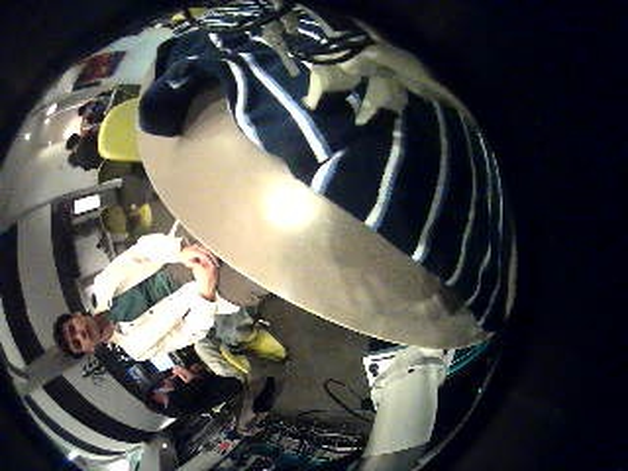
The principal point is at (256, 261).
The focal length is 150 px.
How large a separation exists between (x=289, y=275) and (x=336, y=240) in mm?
40

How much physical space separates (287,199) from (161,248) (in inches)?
22.63

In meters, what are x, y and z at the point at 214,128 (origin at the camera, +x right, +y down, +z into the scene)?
(-0.034, -0.110, 0.093)

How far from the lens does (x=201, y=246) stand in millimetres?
473

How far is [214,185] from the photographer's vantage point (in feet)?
0.37

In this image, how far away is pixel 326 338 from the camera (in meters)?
1.02

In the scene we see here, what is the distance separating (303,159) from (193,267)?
0.47 meters

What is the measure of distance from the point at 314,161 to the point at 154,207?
258.8 cm

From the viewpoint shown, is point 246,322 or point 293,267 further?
point 246,322

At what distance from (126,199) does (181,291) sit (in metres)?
4.09

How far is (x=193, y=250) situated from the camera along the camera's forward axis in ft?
1.51

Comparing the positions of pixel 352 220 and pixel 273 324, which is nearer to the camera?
pixel 352 220

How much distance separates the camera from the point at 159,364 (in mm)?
1117

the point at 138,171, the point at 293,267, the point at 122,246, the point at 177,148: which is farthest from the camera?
the point at 122,246

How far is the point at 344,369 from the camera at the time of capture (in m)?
0.99

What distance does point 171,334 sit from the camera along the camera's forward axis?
1.798 feet

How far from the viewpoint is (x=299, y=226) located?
0.09m

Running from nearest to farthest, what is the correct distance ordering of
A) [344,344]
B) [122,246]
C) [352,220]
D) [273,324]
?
[352,220] → [344,344] → [273,324] → [122,246]

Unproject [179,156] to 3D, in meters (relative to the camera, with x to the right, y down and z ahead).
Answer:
(-0.082, -0.114, 0.127)

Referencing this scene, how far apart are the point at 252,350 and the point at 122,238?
3.28m

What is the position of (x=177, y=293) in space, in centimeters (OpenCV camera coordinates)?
(-31.9, 13.2, 55.4)

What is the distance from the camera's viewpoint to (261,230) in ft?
0.34
